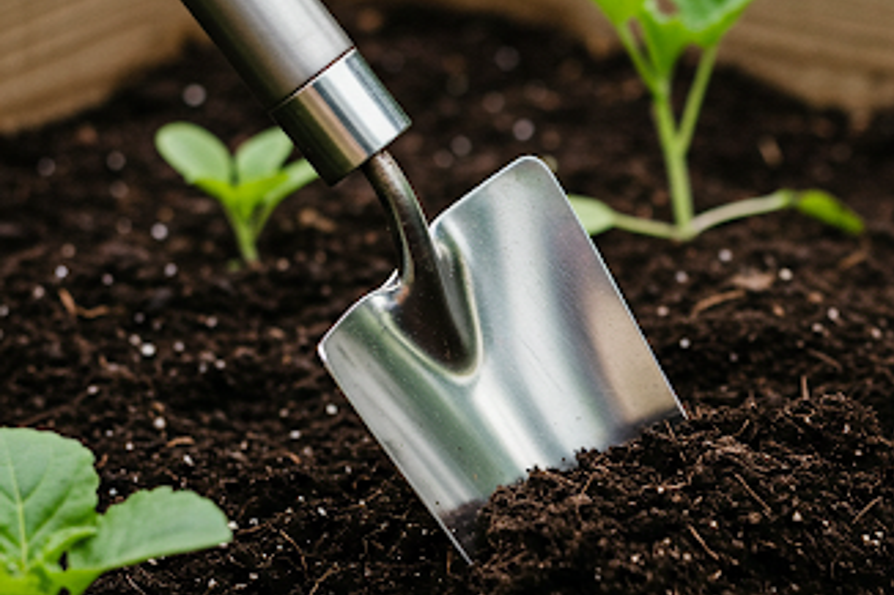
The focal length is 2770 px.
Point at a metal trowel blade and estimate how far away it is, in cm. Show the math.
Pixel: (500, 352)
Opposite edges: (409, 483), (582, 228)
Span in the image = sqrt((582 - 409)^2 + (483 - 228)^2) = 308 px
Physical span: about 8.9 cm
Depth = focal length * physical span / span in the image = 2770 * 8.9 / 308 = 80.0 cm
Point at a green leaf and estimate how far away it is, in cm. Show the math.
Pixel: (152, 530)
Opposite edges: (69, 555), (220, 511)
Span in the image = sqrt((220 - 69)^2 + (555 - 511)^2) = 157 px
Physical span: about 3.7 cm
Depth = focal length * physical span / span in the image = 2770 * 3.7 / 157 = 65.3 cm
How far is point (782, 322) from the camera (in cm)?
86.3
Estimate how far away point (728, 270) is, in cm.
91.3
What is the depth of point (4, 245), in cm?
96.0
